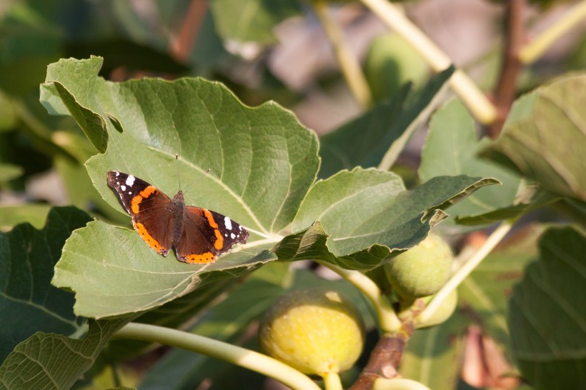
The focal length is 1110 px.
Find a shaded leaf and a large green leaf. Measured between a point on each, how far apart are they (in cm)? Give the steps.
Shaded leaf: pixel (369, 217), depth ≈ 43.5 cm
Large green leaf: pixel (148, 151), depth ≈ 44.0 cm
Difference across the image ≈ 9.1 cm
Depth difference = 44.0 - 43.5 = 0.5 cm
Straight-line distance = √(difference across the image² + depth difference²) = √(9.1² + 0.5²) = 9.1 cm
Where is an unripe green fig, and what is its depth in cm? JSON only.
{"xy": [313, 331], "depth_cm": 43.2}
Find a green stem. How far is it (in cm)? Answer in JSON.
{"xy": [465, 270], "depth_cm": 45.4}
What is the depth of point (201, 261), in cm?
42.1
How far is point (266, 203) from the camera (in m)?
0.448
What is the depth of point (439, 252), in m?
0.437
